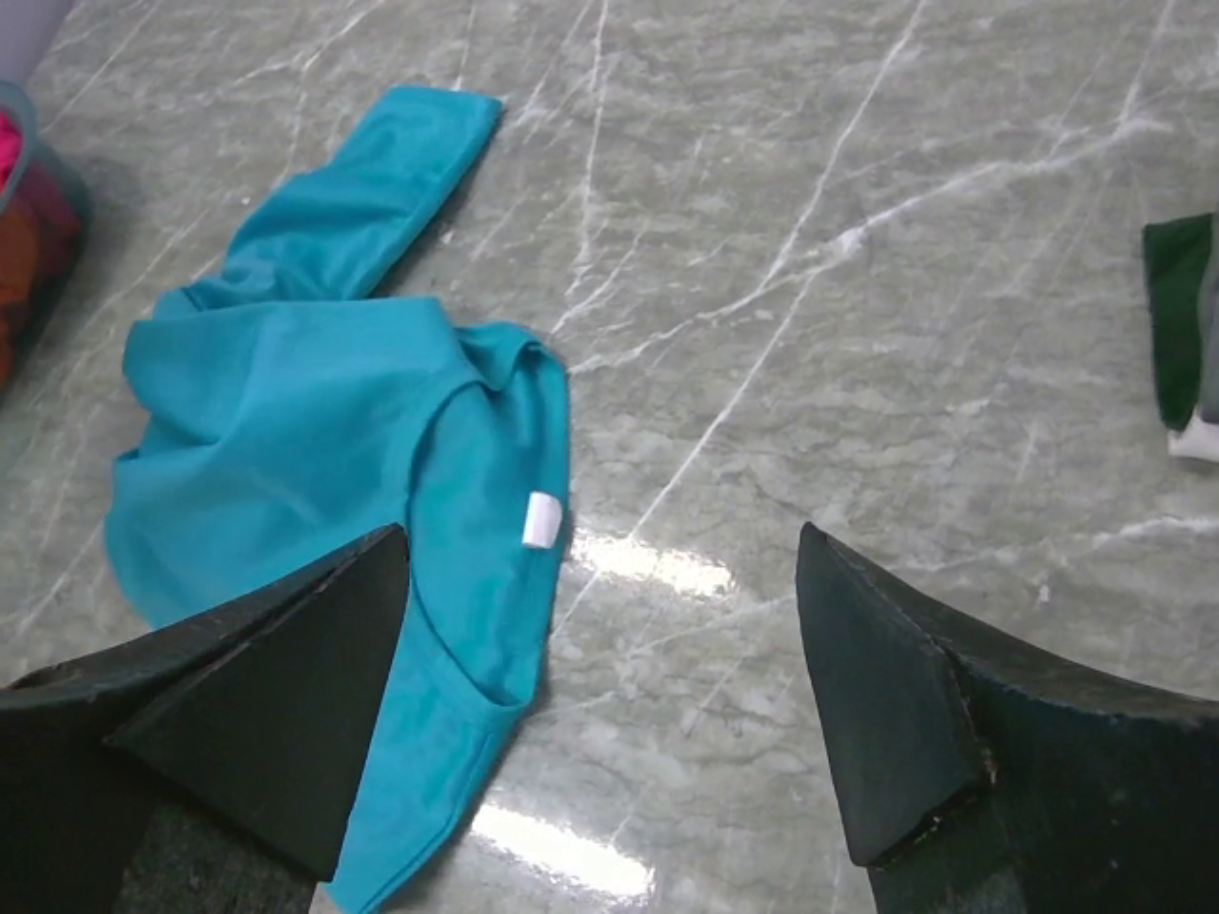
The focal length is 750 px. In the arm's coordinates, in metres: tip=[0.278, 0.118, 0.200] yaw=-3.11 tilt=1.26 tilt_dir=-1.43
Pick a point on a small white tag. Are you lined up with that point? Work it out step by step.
Small white tag: at (543, 518)
Going straight down, the gripper lands at: (755, 649)
Error right in the image ≈ -0.093 m
Error up in the image ≈ 0.060 m
Image right, in the arm's axes = (cos(yaw), sin(yaw)) = (cos(-3.11), sin(-3.11)) = (-1.000, -0.032)
Image up, in the arm's axes = (-sin(yaw), cos(yaw)) = (0.032, -1.000)
Move = error right · image right + error up · image up = -0.093 · (-1.000, -0.032) + 0.060 · (0.032, -1.000) = (0.095, -0.057) m
Target = tip + move = (0.278, 0.118) + (0.095, -0.057) = (0.373, 0.061) m
Length of the move = √(0.095² + (-0.057)²) = 0.111 m
Lined up (within 0.02 m)? 0.111 ≥ 0.02, so no
